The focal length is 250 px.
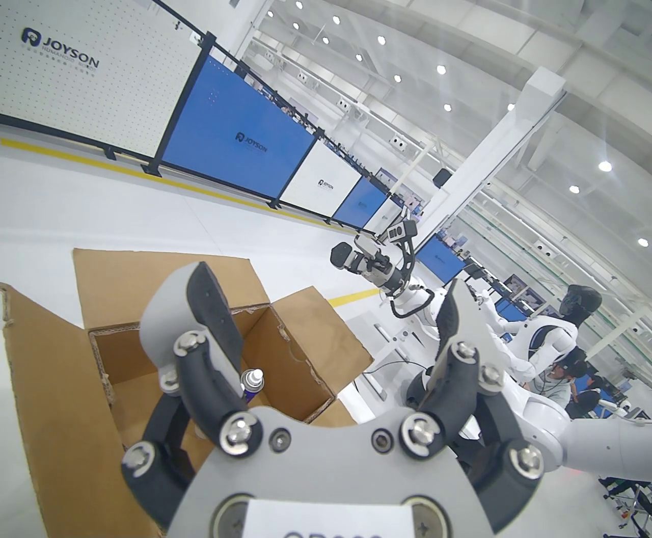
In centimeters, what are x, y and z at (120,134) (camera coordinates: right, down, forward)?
(-158.3, -100.4, 171.2)

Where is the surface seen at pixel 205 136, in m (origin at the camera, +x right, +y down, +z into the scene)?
(-1.132, -1.181, 2.110)

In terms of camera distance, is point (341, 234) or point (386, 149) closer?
point (341, 234)

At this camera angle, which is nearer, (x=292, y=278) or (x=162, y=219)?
(x=162, y=219)

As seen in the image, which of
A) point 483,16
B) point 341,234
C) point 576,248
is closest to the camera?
point 341,234

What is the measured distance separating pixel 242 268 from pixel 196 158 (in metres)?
2.232

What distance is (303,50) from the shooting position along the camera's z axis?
860.0 cm

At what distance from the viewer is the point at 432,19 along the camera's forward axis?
6019 mm

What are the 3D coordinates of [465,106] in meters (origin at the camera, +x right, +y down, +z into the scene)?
(4.296, -5.246, 7.563)

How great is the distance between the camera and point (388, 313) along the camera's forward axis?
3088 mm

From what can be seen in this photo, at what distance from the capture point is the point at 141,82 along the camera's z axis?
1.567m

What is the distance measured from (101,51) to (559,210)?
10.948 meters

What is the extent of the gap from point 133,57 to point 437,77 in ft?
28.921

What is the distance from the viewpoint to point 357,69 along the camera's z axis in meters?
8.460

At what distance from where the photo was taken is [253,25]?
24.842ft

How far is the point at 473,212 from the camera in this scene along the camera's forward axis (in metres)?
8.807

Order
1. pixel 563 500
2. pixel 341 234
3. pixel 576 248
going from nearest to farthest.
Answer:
pixel 563 500, pixel 341 234, pixel 576 248

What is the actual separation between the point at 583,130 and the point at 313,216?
7.293 m

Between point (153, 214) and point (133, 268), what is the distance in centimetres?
164.2

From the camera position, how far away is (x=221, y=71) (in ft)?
5.978

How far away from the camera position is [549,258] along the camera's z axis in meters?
7.968

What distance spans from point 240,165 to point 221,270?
8.055 ft
